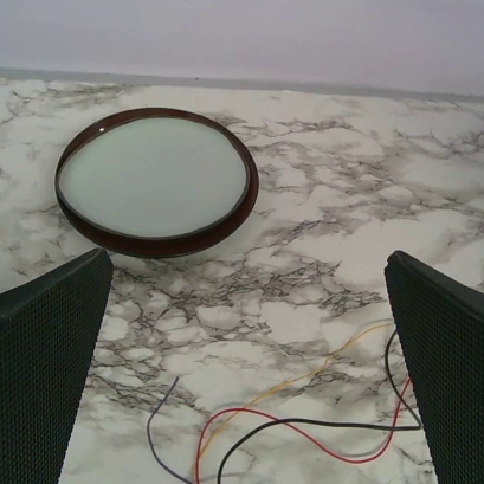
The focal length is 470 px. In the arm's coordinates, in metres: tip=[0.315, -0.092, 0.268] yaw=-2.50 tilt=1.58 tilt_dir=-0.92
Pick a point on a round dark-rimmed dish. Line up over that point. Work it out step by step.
Round dark-rimmed dish: at (185, 244)
Spot straight below the gripper: (190, 446)
Error right in the picture ≈ -0.022 m
Error up in the picture ≈ 0.163 m
Picture right, in the arm's axes = (cos(yaw), sin(yaw)) = (cos(-2.50), sin(-2.50)) = (-0.801, -0.598)
Picture up, in the arm's axes = (-sin(yaw), cos(yaw)) = (0.598, -0.801)
Move = error right * picture right + error up * picture up = -0.022 * (-0.801, -0.598) + 0.163 * (0.598, -0.801) = (0.115, -0.117) m
Target = tip + move = (0.315, -0.092) + (0.115, -0.117) = (0.430, -0.209) m
Length of the move = sqrt(0.115^2 + (-0.117)^2) = 0.164 m
Lined up before the move (within 0.02 m)? 0.164 >= 0.02, so no
